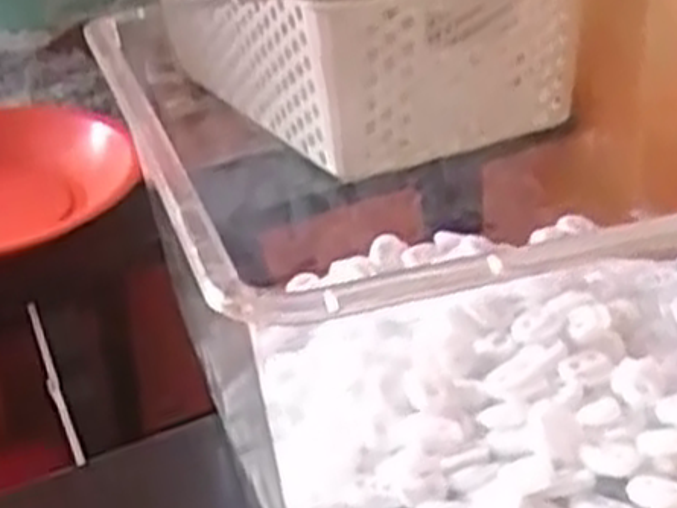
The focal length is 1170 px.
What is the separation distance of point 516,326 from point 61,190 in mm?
306

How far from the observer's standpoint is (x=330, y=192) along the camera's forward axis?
68.4 cm

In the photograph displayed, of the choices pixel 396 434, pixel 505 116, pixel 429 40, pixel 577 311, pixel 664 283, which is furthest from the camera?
pixel 505 116

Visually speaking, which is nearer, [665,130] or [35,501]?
[35,501]

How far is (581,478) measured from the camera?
405 mm

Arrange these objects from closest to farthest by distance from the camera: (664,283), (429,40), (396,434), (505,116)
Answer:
1. (396,434)
2. (664,283)
3. (429,40)
4. (505,116)

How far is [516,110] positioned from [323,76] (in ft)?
0.45

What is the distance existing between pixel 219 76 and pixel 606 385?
0.43m

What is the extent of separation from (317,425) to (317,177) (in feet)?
0.91

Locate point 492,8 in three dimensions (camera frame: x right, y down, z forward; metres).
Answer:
(0.089, -0.142, 0.672)

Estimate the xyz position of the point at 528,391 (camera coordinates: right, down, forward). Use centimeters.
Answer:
(7.1, 5.1, 44.0)

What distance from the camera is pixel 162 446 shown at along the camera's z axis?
0.47 metres

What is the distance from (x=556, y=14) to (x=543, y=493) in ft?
1.25

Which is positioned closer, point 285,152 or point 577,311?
point 577,311

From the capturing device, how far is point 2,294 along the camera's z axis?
2.247ft

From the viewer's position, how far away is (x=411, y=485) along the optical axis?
1.339 ft

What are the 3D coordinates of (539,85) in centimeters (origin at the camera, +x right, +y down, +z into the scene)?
(12.6, -10.5, 73.0)

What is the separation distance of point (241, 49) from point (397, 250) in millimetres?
207

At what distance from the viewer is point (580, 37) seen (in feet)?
2.36

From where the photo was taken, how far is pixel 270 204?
2.233 ft

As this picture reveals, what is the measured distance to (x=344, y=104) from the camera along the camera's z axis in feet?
2.18

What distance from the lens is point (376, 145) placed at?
2.259 feet
